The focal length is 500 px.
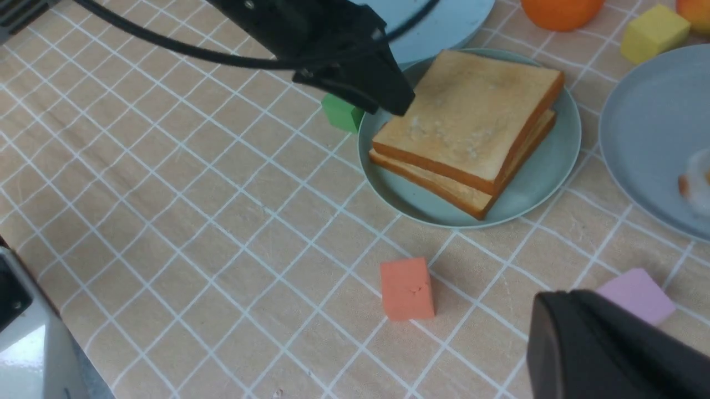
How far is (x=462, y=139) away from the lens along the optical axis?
1.312 ft

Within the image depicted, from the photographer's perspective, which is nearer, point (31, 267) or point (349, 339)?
point (349, 339)

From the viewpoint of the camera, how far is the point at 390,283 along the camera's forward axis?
1.209 feet

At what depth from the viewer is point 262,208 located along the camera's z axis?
46.6 cm

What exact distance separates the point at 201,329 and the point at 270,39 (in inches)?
9.61

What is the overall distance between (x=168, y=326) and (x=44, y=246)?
177mm

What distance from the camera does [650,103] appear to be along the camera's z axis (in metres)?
0.43

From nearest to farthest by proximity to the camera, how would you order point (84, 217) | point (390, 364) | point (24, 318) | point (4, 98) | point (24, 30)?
1. point (390, 364)
2. point (24, 318)
3. point (84, 217)
4. point (4, 98)
5. point (24, 30)

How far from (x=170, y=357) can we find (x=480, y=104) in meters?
0.33

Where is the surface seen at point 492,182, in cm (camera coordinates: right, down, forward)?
(9.3, -2.0, 37.1)

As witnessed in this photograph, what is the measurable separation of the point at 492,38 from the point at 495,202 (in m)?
0.19

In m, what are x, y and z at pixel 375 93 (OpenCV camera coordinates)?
(0.007, -0.084, 0.368)

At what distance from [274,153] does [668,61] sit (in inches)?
14.17

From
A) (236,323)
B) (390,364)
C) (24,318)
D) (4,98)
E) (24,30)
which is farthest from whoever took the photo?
(24,30)

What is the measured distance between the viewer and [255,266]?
0.44 meters

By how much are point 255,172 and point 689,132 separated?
1.240 ft

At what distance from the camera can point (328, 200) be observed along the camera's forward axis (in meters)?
0.46

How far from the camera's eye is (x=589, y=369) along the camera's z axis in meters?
0.08

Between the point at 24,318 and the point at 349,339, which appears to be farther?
the point at 24,318

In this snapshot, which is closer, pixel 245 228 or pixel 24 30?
pixel 245 228

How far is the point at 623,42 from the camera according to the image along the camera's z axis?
17.72 inches

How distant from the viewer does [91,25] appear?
0.66 meters

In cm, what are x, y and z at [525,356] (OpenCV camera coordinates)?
(11.3, 10.5, 35.7)
